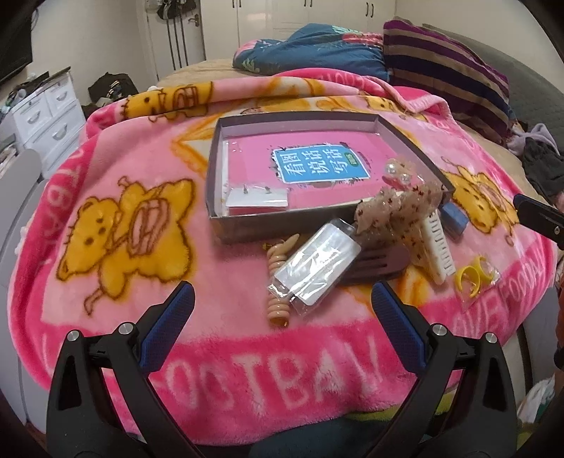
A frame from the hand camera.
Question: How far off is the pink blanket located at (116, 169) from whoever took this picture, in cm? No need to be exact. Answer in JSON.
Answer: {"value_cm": 28}

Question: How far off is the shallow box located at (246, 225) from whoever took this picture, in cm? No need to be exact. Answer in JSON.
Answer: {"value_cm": 19}

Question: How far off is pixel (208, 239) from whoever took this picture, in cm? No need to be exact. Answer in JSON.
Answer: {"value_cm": 21}

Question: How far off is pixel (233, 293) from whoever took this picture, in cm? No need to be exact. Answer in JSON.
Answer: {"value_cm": 18}

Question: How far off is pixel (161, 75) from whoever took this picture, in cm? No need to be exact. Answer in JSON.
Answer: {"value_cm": 224}

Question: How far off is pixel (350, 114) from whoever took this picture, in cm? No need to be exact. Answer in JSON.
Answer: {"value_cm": 35}

